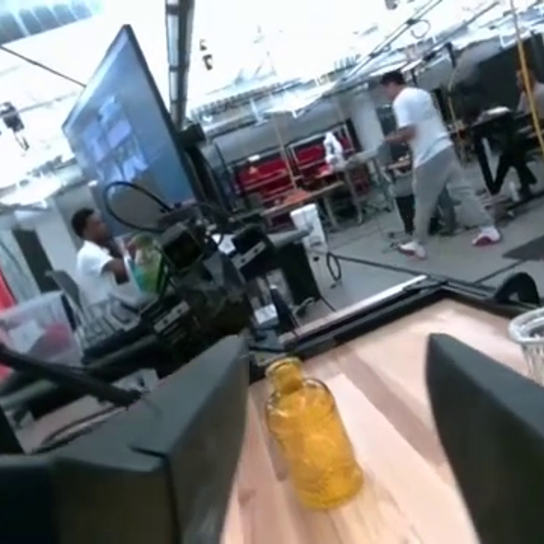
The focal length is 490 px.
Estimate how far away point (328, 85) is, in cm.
586.5
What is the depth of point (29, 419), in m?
0.99
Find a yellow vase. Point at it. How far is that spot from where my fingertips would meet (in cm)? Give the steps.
Where the fingertips would meet: pixel (338, 358), depth: about 10.9 cm
Yellow vase: pixel (307, 429), depth: about 41.3 cm
Forward = object depth - fingertip depth = 41.3 - 10.9 = 30.4 cm
Right of the fingertips: about 0.3 cm
Down from the fingertips: about 11.3 cm
Distance = sqrt(forward^2 + right^2 + down^2) = sqrt(30.4^2 + 0.3^2 + 11.3^2) = 32.4 cm
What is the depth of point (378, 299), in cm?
88.9
